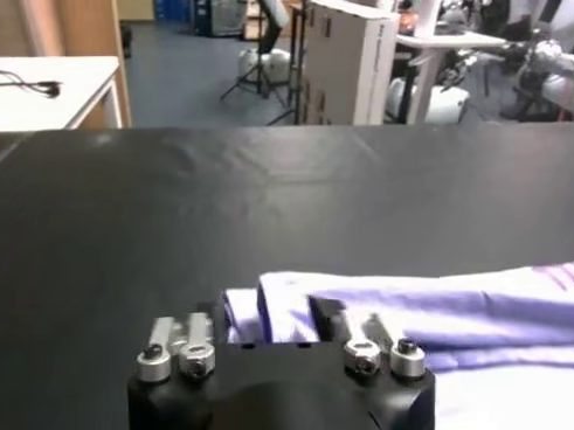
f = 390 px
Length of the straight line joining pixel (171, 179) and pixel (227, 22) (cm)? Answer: 597.8 centimetres
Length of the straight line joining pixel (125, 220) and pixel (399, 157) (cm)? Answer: 38.0 centimetres
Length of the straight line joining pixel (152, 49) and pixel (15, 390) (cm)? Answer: 542.4 centimetres
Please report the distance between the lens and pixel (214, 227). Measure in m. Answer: 0.393 metres
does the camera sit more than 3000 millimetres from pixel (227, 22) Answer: Yes
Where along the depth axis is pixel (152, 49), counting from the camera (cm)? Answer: 488.7 centimetres
